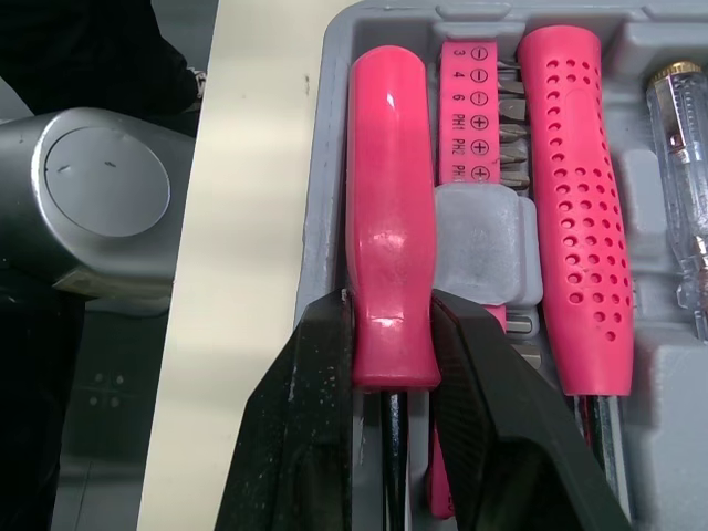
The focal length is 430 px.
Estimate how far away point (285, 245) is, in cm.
12.7
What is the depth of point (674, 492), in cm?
9.1
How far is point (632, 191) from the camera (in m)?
0.11
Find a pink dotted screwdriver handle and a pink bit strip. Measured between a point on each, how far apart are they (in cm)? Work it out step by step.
Pink dotted screwdriver handle: at (574, 199), depth ≈ 10.7 cm
Pink bit strip: at (479, 110), depth ≈ 11.6 cm
Offset across the image ≈ 3.3 cm
Depth offset = 11.6 - 10.7 = 0.9 cm
Straight-line distance = √(offset across the image² + depth offset²) = √(3.3² + 0.9²) = 3.4 cm
